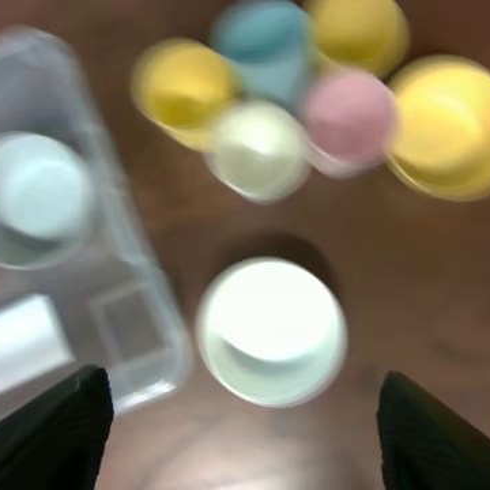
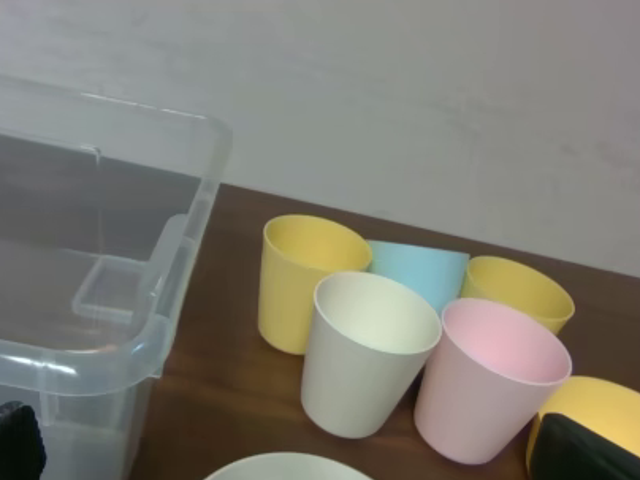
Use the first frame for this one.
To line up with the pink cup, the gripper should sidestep right.
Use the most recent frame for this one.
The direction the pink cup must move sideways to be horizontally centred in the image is left.
